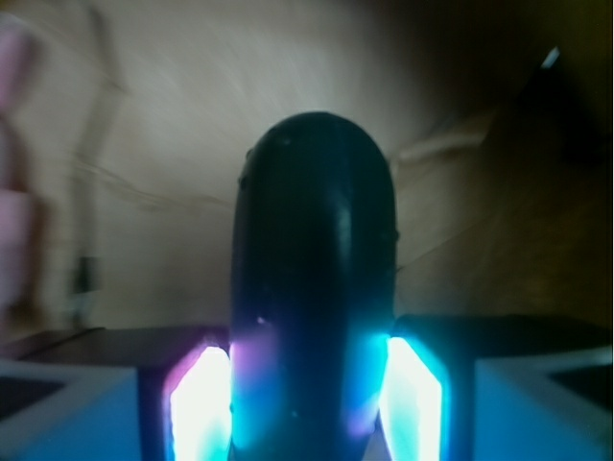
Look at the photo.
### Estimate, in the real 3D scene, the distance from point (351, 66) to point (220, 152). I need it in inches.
2.1in

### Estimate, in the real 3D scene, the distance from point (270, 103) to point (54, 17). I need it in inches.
2.9in

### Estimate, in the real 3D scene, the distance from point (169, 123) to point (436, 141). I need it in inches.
3.7in

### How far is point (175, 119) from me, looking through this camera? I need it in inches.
4.1in

